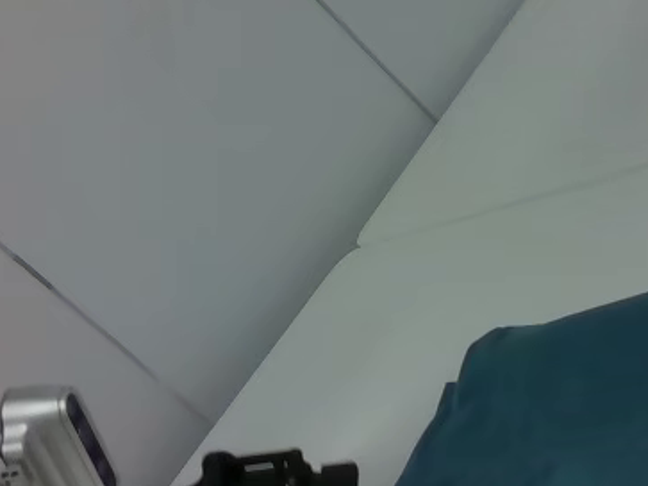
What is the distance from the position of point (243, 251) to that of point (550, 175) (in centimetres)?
37.4

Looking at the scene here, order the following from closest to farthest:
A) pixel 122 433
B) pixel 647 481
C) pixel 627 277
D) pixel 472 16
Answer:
pixel 647 481, pixel 627 277, pixel 122 433, pixel 472 16

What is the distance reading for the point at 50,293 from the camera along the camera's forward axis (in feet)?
3.288

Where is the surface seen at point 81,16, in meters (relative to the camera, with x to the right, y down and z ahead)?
(-0.231, -0.216, 1.034)

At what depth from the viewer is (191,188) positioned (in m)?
1.058

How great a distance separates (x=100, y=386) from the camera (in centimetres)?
101.1

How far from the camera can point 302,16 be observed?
1117 millimetres

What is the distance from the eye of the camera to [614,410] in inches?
20.53

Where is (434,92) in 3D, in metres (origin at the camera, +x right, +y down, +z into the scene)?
(0.120, -0.164, 1.164)

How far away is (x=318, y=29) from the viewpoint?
1.122 meters

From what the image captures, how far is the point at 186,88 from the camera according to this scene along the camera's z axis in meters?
1.065

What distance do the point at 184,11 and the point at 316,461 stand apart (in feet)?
1.690

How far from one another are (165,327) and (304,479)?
46.5cm

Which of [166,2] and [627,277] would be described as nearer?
[627,277]

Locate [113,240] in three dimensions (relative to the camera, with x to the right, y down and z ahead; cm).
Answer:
(-19.9, -0.3, 102.7)

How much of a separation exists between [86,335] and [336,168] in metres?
0.302

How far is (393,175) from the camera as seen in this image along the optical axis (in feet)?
3.725

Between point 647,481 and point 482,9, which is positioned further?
point 482,9

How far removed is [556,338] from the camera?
611 mm

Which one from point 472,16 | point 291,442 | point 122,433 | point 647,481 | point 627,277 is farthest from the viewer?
point 472,16

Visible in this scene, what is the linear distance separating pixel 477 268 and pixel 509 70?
0.354 meters

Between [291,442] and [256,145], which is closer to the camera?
[291,442]

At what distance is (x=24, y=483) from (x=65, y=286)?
416mm
